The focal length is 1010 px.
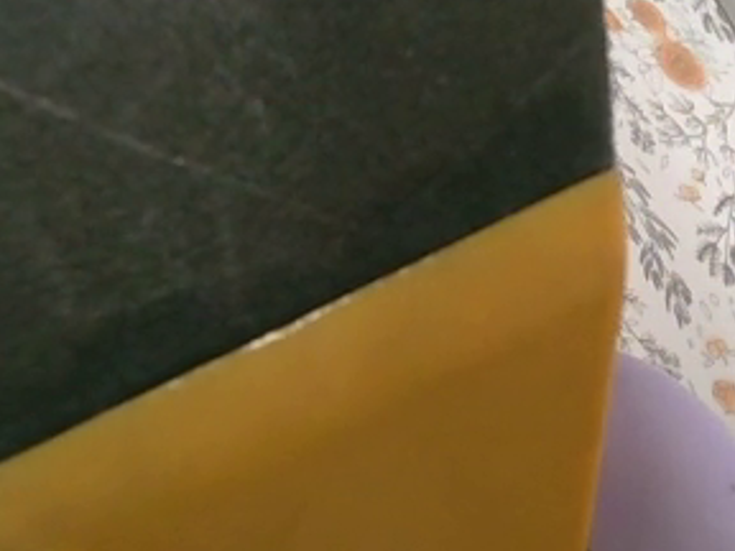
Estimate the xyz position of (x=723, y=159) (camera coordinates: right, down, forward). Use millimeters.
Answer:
(210, -69, 574)

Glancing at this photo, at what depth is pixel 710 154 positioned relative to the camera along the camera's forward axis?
0.572 metres

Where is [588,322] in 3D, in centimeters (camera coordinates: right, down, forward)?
(1.1, 0.2, 5.0)

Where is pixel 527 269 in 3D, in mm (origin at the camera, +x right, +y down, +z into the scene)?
(8, 0, 49)

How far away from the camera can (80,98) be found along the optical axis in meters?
0.043

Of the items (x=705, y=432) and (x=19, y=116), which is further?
(x=705, y=432)

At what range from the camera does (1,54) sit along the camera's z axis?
0.042 m

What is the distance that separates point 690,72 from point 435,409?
607 mm

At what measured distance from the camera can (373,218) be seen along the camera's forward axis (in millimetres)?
47

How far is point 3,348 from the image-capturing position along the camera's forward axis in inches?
1.77

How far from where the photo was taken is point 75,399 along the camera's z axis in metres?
0.046

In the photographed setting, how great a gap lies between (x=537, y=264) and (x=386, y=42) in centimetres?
1.3

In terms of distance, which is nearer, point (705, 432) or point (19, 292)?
point (19, 292)

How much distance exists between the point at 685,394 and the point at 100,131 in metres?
0.058

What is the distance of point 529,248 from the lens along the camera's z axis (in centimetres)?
4.9

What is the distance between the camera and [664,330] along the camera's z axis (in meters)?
0.480

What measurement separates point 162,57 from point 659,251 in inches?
19.39

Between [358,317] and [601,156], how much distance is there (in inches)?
0.56

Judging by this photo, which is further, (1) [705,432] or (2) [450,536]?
(1) [705,432]

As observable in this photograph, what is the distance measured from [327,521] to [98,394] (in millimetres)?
14

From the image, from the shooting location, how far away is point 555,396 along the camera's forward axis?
0.053 meters
